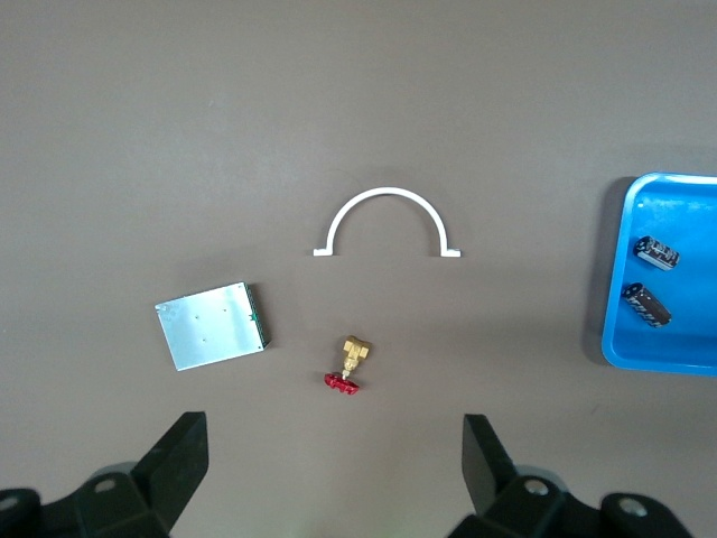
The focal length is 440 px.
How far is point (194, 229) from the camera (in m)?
0.61
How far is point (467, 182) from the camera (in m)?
0.59
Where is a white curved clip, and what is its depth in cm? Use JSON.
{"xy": [449, 252], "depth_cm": 58.0}
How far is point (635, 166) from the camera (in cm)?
57.9
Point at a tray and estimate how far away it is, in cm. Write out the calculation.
Pixel: (670, 207)
Edges: (659, 173), (659, 371)
Span in pixels = 371 - 173 = 198 px
Actual span ≈ 26.5 cm
Depth = focal length · actual span / span in pixels = 440 · 26.5 / 198 = 58.9 cm
